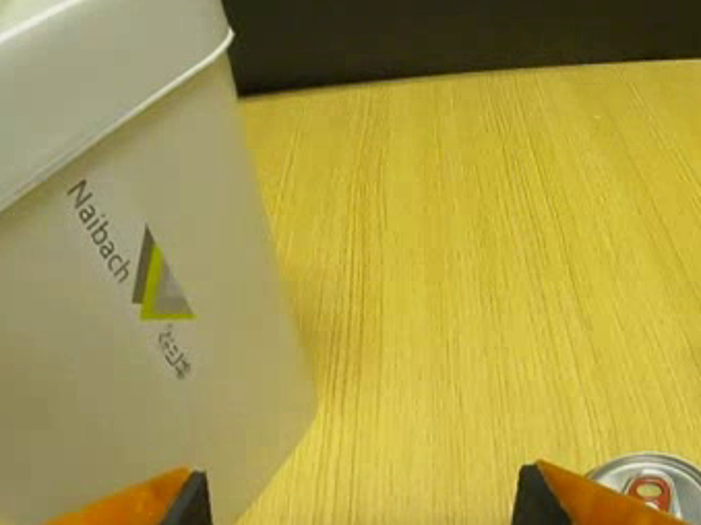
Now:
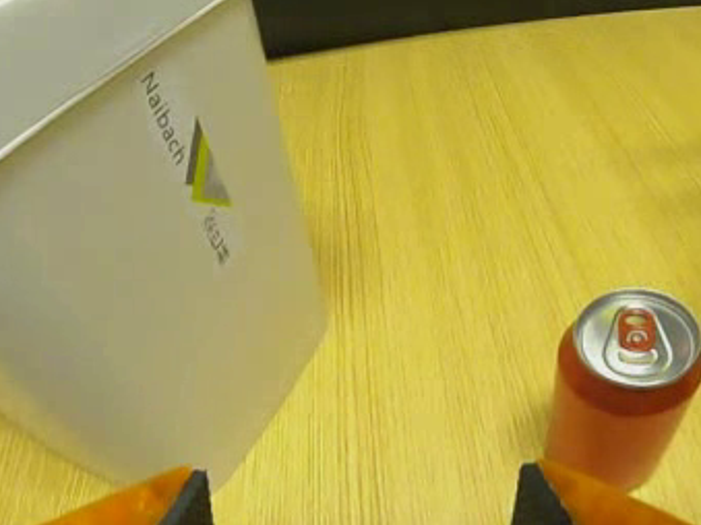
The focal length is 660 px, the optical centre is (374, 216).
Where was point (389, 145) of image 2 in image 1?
[407, 201]
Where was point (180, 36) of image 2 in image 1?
[119, 134]
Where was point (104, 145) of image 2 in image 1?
[28, 265]
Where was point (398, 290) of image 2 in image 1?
[395, 377]
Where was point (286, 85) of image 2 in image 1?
[303, 125]
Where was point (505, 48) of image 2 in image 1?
[544, 93]
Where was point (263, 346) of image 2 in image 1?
[234, 446]
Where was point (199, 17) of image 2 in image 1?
[143, 110]
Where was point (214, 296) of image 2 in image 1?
[173, 406]
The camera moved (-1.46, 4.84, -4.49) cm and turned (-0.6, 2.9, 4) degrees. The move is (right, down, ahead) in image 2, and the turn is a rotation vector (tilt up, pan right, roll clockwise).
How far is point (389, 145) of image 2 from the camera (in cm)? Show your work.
Match in image 1: (407, 201)
Lens distortion: too large to triangulate
Depth by eye ≈ 55.5 cm
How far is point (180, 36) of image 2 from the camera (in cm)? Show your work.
Match in image 1: (119, 134)
Lens distortion: too large to triangulate
Depth by eye ≈ 23.3 cm
